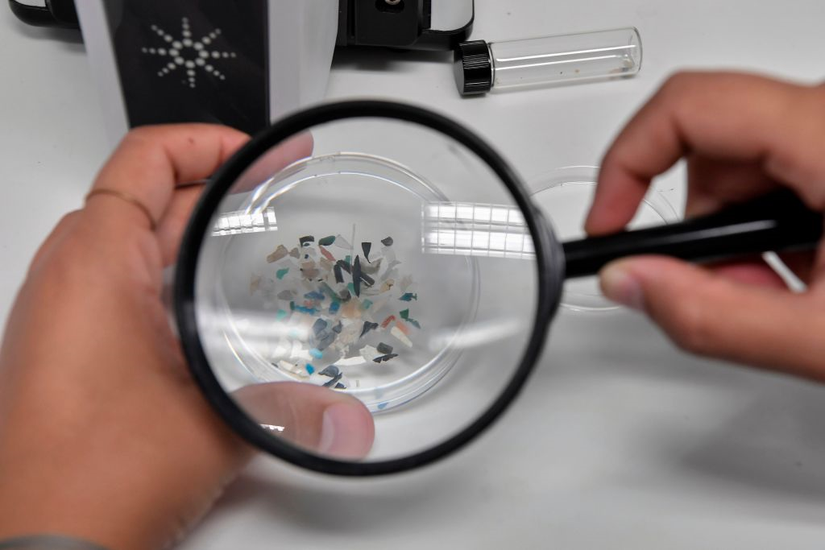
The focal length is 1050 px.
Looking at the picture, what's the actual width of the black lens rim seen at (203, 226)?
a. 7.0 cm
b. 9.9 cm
b
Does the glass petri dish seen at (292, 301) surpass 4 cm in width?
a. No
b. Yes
b
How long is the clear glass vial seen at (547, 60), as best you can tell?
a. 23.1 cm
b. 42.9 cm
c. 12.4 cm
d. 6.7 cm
d
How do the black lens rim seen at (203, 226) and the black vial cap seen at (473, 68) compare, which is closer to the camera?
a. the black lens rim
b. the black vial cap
a
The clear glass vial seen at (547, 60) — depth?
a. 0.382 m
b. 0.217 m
a
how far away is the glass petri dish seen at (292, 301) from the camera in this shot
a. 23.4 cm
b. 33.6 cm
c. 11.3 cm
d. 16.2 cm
b
